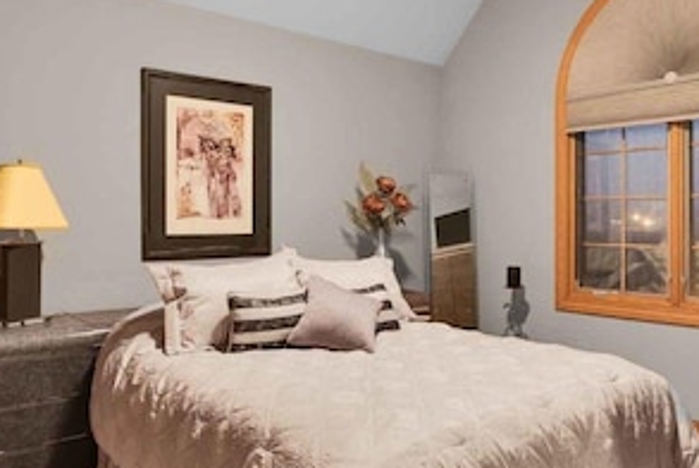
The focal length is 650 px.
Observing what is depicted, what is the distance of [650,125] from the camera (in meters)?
3.91

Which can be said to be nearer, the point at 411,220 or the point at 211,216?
the point at 211,216

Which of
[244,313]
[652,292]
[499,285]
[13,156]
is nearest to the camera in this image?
[244,313]

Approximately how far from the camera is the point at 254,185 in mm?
4253

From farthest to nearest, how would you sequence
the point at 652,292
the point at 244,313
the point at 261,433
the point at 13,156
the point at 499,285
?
the point at 499,285
the point at 652,292
the point at 13,156
the point at 244,313
the point at 261,433

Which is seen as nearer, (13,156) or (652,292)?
(13,156)

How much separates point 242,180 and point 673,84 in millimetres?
2686

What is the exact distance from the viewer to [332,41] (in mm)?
4612

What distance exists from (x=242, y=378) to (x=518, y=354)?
1.10 meters

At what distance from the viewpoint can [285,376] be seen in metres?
2.35

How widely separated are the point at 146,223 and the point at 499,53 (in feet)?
9.04

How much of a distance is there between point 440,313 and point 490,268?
537 mm

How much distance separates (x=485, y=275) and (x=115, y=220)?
261 centimetres

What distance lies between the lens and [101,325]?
3191mm

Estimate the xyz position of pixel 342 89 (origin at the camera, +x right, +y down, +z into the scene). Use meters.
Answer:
(-0.04, -1.03, 4.65)

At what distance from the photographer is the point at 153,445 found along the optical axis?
2356 mm

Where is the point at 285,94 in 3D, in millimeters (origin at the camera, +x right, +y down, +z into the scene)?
(-420, -935, 4379)

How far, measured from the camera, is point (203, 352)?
282cm

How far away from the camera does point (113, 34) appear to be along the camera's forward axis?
3.70 meters

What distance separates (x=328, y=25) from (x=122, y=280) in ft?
7.14

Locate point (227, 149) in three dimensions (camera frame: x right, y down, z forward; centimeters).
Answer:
(-75, -53, 412)

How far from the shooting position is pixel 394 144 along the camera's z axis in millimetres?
4910
